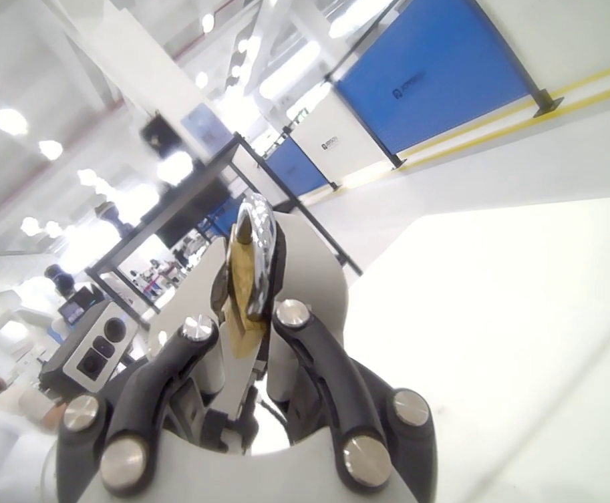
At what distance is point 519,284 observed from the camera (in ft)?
1.326

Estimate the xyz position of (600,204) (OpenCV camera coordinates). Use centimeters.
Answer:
(34.6, -5.6, 40.7)

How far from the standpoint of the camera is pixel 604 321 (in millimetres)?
303

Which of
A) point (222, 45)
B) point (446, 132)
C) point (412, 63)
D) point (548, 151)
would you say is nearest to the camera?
point (548, 151)

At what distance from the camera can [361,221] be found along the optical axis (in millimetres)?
3063

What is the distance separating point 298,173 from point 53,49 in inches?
127.03

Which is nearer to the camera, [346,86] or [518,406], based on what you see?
[518,406]

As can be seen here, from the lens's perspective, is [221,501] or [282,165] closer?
[221,501]

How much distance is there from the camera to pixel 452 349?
397mm

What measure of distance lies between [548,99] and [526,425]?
7.977 ft

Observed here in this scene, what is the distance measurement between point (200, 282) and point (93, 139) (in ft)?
17.368

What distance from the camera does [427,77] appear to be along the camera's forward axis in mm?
2517

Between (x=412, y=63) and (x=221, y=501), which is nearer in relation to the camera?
(x=221, y=501)

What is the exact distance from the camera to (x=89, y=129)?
13.341ft

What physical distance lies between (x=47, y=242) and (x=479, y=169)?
610.2 cm

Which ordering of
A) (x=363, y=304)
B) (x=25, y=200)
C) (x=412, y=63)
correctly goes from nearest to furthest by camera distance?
(x=363, y=304), (x=412, y=63), (x=25, y=200)

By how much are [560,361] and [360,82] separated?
3142 millimetres

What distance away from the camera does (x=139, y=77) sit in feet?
8.817

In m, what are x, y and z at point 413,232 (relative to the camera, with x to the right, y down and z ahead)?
(0.215, -0.038, 0.682)

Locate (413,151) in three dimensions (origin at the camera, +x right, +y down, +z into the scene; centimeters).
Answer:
(102.8, -96.4, 324.7)

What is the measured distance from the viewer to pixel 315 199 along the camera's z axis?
4.722m

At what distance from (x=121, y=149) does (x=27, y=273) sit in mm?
2674

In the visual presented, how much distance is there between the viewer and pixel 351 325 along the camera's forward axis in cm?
58.5
